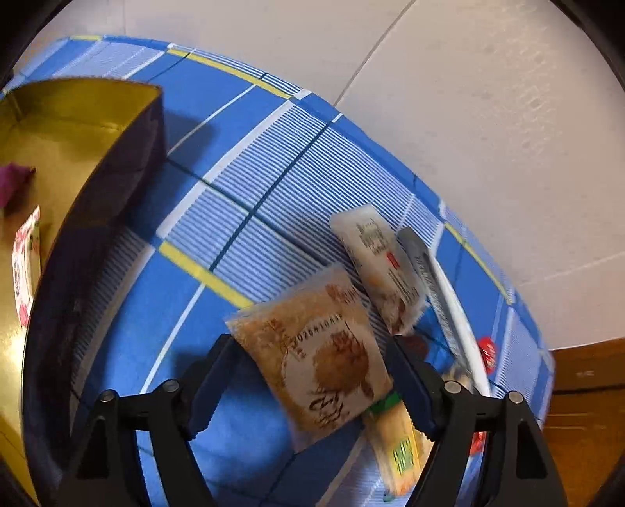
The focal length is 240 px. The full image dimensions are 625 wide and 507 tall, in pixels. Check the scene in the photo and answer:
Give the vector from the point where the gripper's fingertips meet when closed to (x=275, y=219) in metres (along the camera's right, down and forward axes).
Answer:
(-0.021, -0.067, 0.012)

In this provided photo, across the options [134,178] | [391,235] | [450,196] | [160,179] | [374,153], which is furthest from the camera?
[450,196]

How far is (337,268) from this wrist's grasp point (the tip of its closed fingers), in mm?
43

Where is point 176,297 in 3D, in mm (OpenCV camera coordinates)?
(-70, 14, 112)

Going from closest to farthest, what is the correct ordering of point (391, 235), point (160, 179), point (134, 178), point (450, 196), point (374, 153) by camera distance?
point (134, 178), point (160, 179), point (391, 235), point (374, 153), point (450, 196)

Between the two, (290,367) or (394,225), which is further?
(394,225)

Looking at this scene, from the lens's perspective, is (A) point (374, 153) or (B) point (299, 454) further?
(A) point (374, 153)

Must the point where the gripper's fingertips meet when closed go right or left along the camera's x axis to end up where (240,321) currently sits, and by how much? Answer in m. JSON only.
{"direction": "left", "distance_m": 0.035}

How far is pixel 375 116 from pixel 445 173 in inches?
3.97

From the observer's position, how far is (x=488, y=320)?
204 millimetres

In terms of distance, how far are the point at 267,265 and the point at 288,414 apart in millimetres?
82

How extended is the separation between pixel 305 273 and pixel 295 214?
3.8 cm

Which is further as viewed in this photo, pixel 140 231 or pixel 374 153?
pixel 374 153

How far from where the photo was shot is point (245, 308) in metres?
0.124

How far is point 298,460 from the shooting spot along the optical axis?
11.2 cm

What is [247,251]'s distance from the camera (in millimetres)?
132

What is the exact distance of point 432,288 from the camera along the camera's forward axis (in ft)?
0.506

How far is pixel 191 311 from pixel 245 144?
0.381 feet

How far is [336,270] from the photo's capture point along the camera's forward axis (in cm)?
14.2

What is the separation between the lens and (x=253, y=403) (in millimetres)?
113

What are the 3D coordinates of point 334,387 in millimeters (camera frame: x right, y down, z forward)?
(12, 58, 110)

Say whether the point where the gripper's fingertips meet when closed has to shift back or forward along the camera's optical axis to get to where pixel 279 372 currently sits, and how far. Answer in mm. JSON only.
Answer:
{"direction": "back", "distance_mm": 24}

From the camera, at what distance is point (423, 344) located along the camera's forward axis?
0.457ft

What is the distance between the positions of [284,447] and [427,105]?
11.75 inches

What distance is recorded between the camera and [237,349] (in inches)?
4.45

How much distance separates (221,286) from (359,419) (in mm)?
119

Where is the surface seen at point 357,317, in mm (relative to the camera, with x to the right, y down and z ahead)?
(26, 25, 129)
